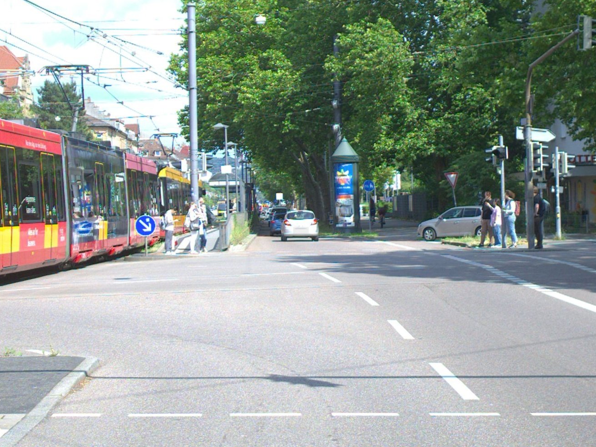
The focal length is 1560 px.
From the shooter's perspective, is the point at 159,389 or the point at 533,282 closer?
the point at 159,389

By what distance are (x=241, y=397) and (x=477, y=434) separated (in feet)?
7.65

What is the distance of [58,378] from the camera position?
12.7 m

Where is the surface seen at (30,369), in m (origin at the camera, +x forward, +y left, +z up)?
(13.39, 2.31, -1.25)

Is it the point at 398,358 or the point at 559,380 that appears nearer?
the point at 559,380

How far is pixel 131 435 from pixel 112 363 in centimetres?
443

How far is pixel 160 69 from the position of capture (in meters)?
50.3

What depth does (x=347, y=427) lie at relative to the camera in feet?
33.9

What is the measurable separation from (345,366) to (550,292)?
12.4 m

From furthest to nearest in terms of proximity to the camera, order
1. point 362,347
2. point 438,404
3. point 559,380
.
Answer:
1. point 362,347
2. point 559,380
3. point 438,404

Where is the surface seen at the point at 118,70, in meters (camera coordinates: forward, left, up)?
(50.36, 5.81, 4.93)

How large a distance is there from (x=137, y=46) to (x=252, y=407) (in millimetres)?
38798

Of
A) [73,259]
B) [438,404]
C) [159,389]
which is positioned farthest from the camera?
[73,259]

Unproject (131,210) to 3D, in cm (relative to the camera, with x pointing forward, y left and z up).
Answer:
(4489, 481, 37)

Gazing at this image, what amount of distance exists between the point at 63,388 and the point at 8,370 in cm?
150

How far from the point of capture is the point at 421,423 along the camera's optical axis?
10.6m

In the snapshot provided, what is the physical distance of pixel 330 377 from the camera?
44.0 ft

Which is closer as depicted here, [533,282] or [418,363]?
[418,363]

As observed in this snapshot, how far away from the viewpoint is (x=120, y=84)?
5330 centimetres

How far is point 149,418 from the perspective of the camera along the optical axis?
1073cm

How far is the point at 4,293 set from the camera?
90.1ft

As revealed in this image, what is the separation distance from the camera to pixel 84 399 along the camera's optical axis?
11.7 meters

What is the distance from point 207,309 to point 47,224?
35.1 feet
